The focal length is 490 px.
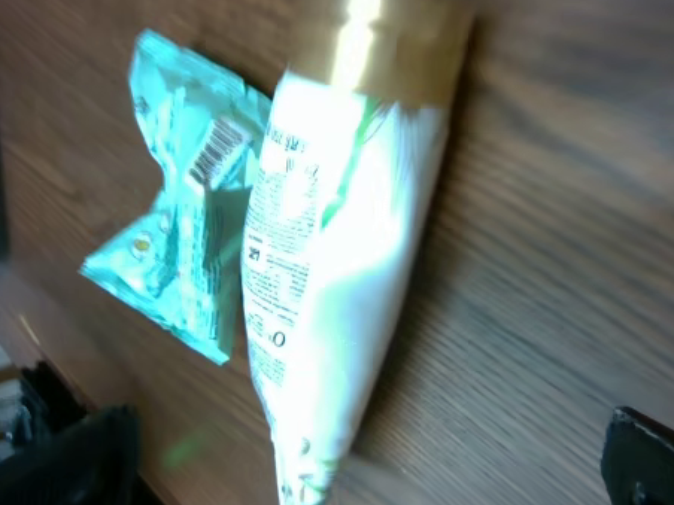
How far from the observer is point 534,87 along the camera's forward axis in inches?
5.28

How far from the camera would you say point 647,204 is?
0.123 m

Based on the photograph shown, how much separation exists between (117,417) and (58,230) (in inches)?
12.34

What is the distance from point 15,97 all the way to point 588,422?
39.2cm

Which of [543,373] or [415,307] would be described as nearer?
[543,373]

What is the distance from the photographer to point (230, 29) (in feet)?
0.665

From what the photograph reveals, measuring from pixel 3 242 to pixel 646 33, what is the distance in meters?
0.481

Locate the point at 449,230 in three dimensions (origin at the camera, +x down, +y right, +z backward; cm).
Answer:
(-0.8, 3.9, -16.3)

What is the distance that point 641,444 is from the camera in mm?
77

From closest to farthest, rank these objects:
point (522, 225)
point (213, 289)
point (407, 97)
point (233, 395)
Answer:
point (407, 97) < point (522, 225) < point (213, 289) < point (233, 395)

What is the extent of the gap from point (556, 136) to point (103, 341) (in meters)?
0.337

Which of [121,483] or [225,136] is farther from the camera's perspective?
[225,136]

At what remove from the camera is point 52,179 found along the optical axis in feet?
1.121

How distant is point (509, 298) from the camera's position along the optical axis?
6.10 inches

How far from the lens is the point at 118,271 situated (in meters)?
0.231

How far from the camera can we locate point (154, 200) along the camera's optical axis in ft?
0.886

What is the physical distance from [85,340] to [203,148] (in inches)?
10.47

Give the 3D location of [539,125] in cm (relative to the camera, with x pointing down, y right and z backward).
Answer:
(-3.7, 5.9, -13.6)

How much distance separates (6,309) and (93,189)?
25.2cm

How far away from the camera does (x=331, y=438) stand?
6.62 inches

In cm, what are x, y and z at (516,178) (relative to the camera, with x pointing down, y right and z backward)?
(-2.3, 5.5, -14.4)

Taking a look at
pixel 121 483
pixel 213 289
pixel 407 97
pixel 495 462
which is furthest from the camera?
pixel 213 289

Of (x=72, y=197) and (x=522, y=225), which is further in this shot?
(x=72, y=197)
